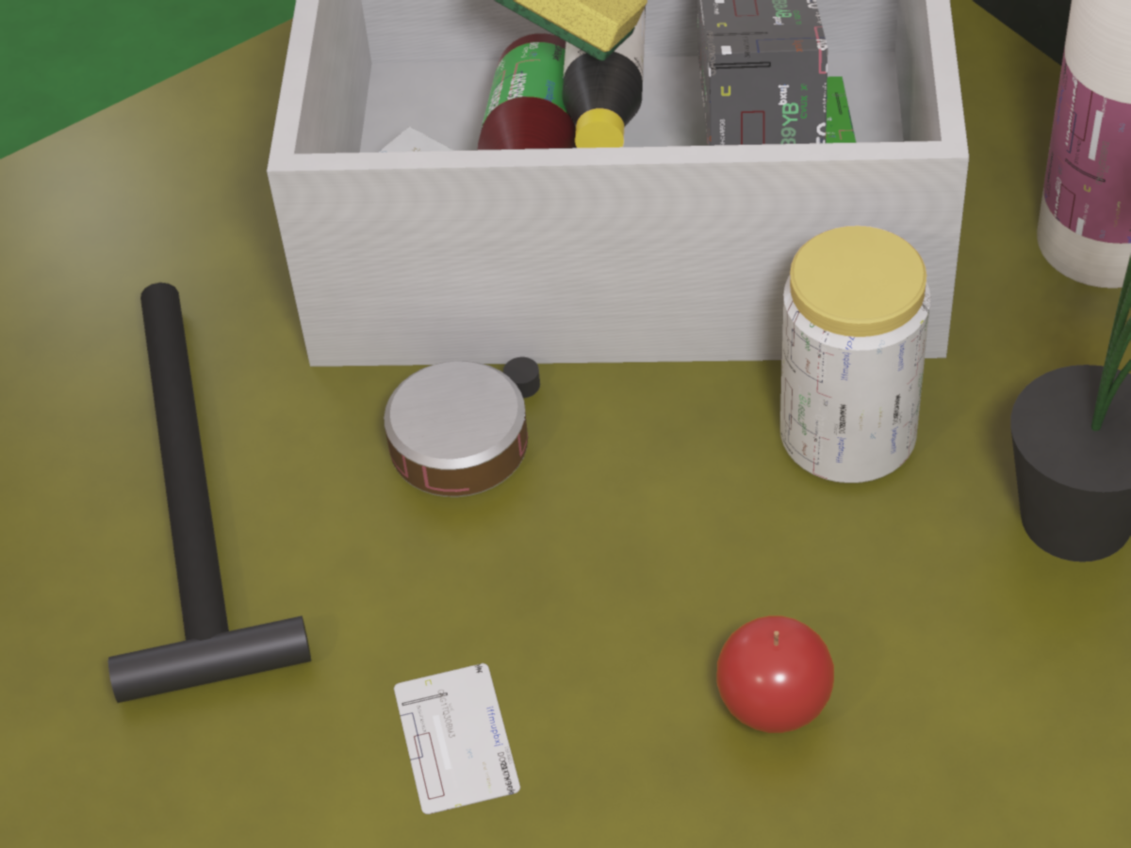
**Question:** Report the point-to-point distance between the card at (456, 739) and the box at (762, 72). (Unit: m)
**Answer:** About 0.44 metres apart.

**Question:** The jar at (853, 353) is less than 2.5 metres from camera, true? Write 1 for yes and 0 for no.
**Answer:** 1

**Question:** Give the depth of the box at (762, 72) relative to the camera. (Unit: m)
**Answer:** It's about 1.32 metres away.

